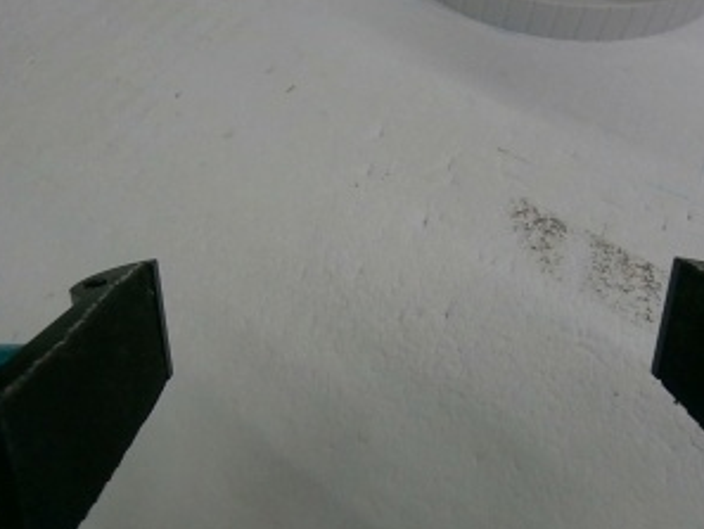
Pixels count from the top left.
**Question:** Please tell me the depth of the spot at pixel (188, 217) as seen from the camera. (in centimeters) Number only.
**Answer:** 17.0

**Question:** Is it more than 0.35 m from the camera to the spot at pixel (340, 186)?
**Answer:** no

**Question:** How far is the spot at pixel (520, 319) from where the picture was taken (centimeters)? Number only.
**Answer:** 15.0

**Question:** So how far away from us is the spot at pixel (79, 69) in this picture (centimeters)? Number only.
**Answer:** 21.0

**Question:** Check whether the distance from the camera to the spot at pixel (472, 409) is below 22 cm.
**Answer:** yes

